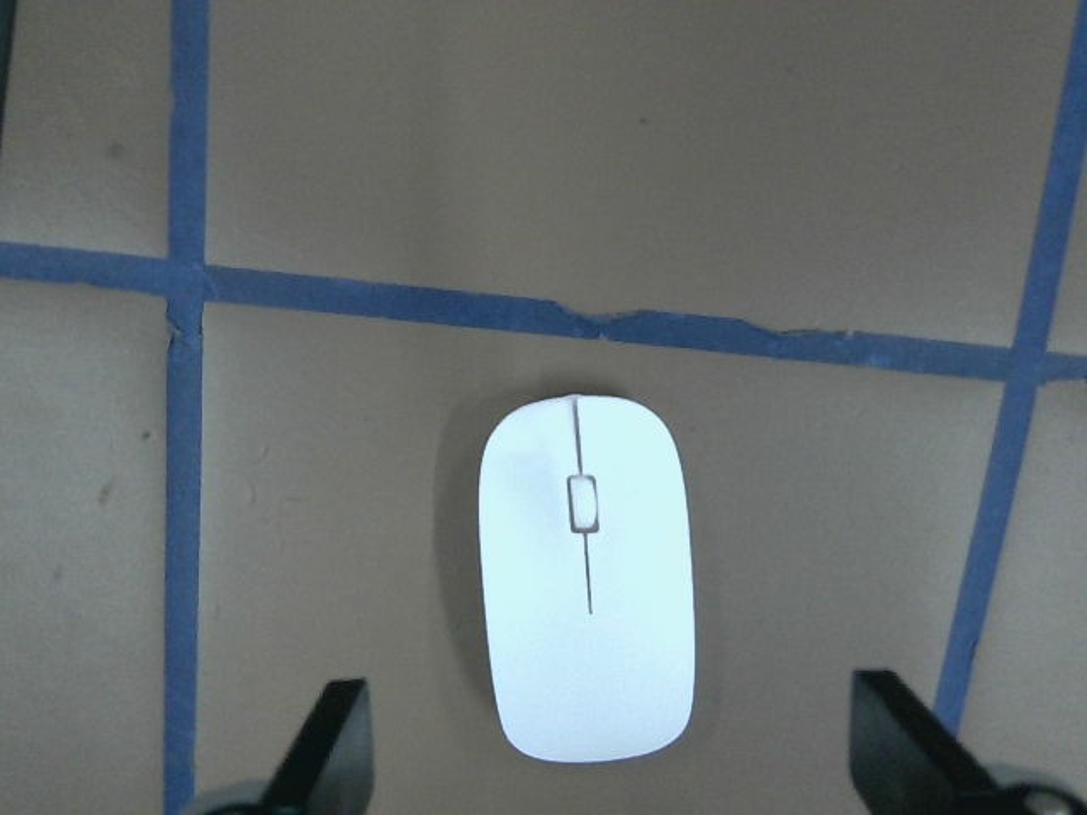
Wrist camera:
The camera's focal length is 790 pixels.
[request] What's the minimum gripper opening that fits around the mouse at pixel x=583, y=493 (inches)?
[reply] 2.2
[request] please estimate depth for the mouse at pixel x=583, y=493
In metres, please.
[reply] 0.209
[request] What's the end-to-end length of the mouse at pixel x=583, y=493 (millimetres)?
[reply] 108
